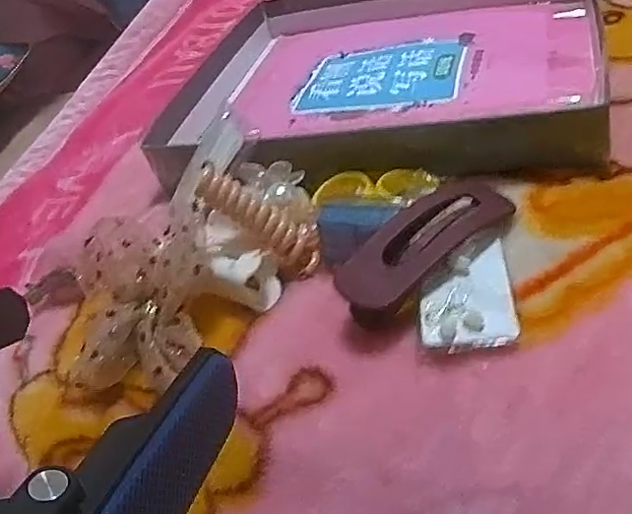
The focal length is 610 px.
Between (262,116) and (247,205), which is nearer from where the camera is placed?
(247,205)

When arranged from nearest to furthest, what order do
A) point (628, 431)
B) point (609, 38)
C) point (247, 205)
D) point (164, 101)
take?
point (628, 431) < point (247, 205) < point (609, 38) < point (164, 101)

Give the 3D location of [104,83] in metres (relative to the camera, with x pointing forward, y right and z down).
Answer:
(0.614, -0.239, -0.177)

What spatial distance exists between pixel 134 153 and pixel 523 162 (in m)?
0.322

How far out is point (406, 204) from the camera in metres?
0.289

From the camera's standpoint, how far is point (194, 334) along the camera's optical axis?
284 millimetres

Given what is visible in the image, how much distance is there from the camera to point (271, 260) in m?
0.308

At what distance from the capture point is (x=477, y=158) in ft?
1.052

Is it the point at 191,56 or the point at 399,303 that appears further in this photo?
the point at 191,56

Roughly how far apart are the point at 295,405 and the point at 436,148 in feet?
0.520

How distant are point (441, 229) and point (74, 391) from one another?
0.218 meters

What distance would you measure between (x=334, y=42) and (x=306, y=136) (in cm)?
20.1

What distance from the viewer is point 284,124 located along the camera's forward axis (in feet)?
1.414

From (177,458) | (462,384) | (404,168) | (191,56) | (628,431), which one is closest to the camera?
(177,458)

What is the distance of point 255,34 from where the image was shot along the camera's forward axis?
0.532 m

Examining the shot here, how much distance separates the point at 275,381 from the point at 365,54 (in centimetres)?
30.2

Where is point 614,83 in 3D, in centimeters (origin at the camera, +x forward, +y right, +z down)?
(35.1, 19.4, -11.5)

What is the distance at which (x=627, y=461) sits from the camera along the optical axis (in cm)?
19.4

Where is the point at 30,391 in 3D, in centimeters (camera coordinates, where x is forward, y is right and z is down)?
(33.0, -17.6, 8.2)

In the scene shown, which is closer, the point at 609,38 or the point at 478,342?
the point at 478,342

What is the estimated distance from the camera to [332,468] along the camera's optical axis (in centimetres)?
23.9

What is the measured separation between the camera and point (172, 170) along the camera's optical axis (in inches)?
15.94

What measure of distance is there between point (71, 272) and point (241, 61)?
25.3 centimetres
